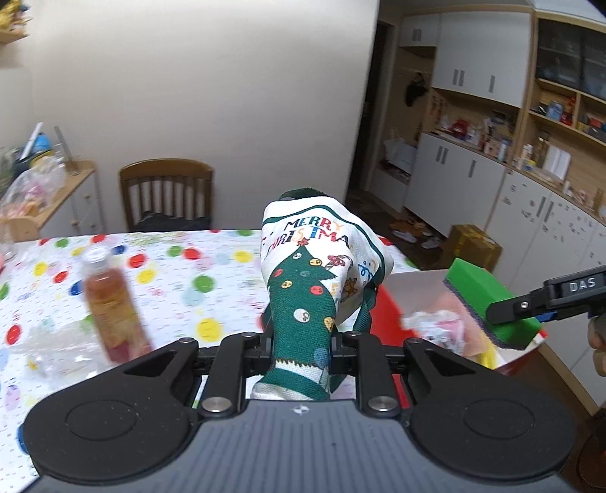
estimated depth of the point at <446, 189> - 2.1 m
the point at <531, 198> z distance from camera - 1.4 m
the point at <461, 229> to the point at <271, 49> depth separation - 0.8 m
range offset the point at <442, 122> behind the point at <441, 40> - 0.5 m
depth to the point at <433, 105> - 2.2 m
